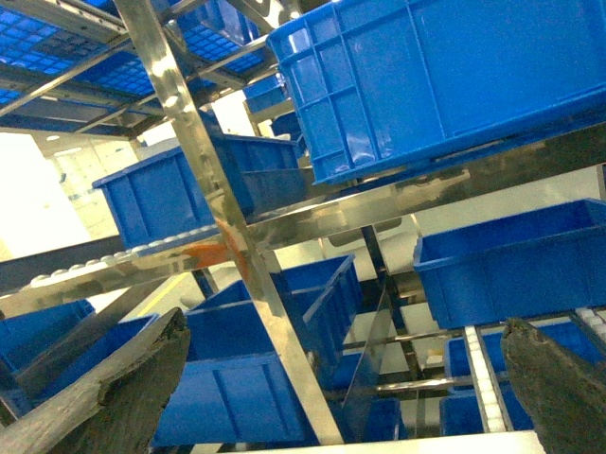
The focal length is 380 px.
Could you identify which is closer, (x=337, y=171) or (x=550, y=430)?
(x=550, y=430)

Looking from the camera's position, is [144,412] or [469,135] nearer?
[144,412]

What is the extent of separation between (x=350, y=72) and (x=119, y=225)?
69.0 cm

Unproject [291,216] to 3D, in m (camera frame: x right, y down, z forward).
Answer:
(-0.020, -0.022, 0.420)

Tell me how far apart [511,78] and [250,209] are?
0.295 metres

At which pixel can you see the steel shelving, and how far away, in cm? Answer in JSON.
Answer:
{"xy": [219, 209], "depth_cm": 42.9}

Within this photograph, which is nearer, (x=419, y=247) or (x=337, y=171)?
(x=337, y=171)

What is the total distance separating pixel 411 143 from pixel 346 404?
0.461 m

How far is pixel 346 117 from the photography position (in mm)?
372

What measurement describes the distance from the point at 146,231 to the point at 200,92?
51.7cm

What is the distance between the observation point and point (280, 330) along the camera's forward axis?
0.486 meters

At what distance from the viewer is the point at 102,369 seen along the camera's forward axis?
0.072 metres

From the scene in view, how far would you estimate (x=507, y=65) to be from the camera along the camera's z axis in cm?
32.2

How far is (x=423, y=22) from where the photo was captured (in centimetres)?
33.2

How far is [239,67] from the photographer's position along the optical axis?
38.08 inches

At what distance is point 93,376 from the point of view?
71 millimetres

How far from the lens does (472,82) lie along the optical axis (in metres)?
0.333

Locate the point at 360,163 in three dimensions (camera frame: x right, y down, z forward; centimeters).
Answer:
(5.1, -7.3, 38.0)
